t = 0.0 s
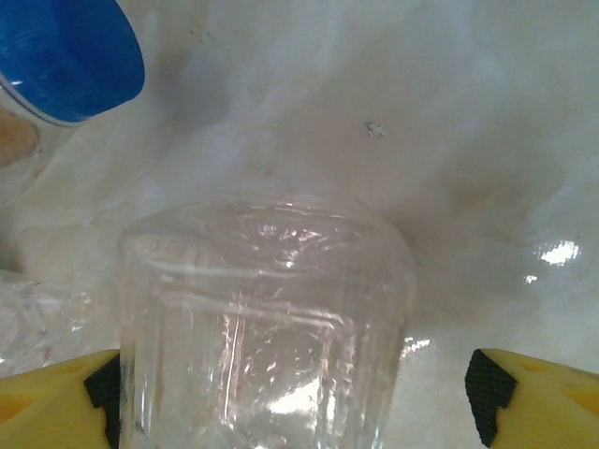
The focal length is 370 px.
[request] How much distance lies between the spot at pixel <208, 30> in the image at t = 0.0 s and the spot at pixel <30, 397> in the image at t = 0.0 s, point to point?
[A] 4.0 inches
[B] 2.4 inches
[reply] A
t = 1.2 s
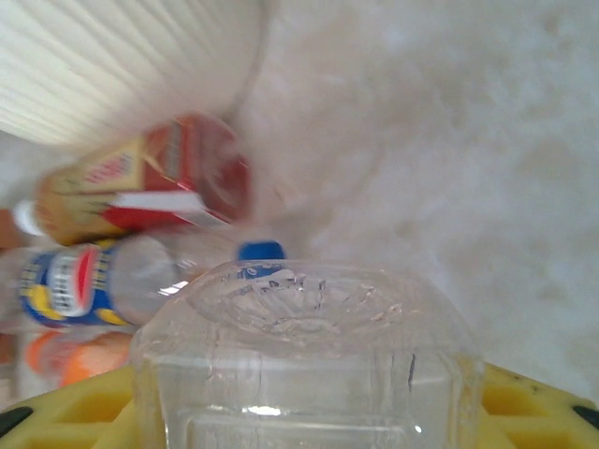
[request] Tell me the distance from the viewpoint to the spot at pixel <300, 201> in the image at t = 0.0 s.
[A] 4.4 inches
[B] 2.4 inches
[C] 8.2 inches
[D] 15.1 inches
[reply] A
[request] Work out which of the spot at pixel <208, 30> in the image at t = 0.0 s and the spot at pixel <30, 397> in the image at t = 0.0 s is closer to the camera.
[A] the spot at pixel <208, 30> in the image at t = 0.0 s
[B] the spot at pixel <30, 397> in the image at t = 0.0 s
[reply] B
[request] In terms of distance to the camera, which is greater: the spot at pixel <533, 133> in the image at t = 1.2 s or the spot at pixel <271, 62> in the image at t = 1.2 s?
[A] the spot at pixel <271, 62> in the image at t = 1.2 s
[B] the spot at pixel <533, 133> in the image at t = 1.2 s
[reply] A
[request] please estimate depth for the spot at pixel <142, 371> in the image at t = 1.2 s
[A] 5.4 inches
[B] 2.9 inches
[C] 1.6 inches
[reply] B
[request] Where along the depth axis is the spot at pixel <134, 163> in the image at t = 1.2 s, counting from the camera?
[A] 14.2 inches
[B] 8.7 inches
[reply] B
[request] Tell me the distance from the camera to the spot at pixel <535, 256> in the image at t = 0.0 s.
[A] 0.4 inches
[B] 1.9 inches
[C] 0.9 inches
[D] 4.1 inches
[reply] D
